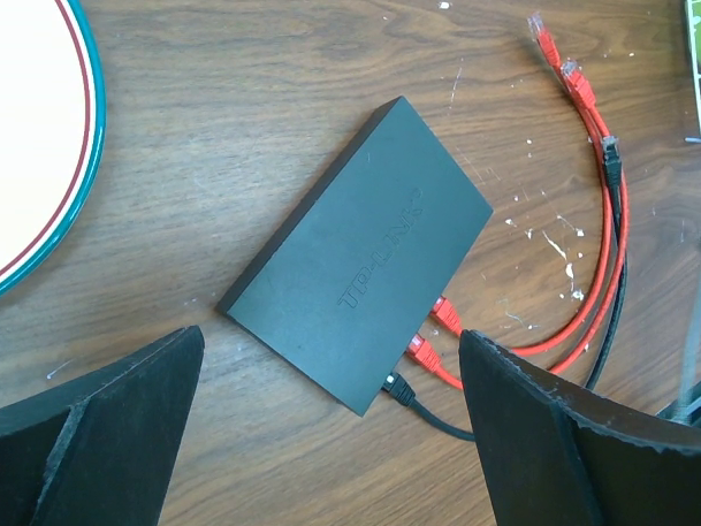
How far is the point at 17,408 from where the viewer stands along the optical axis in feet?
0.272

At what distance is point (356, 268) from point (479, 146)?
148mm

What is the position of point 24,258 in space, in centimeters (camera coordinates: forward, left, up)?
(17.9, 13.1, 0.2)

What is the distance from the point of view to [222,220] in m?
0.236

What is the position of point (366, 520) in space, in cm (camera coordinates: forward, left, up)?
(28.4, -1.0, -16.5)

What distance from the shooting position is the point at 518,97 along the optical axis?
0.344m

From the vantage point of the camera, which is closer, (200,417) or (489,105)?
(200,417)

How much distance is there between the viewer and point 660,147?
44.8 cm

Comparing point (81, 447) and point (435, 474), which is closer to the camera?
point (81, 447)

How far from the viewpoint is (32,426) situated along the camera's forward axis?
0.235 ft

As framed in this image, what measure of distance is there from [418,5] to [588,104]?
17.1 cm

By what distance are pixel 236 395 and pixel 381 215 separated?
127 millimetres

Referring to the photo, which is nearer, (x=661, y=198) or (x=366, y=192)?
(x=366, y=192)

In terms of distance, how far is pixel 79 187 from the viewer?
0.620 ft

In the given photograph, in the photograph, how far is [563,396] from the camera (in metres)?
0.088

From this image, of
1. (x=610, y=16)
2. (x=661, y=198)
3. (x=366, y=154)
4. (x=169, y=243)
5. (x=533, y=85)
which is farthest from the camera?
(x=661, y=198)

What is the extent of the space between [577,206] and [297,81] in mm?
264

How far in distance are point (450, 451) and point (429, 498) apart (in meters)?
0.035

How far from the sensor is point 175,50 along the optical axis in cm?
22.3

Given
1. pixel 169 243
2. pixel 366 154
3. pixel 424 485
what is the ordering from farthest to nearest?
1. pixel 424 485
2. pixel 366 154
3. pixel 169 243

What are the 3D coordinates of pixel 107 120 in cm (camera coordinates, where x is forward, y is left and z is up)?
(20.9, 11.4, 6.7)

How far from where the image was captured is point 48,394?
9.0 cm

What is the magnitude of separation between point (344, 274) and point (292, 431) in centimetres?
9.6
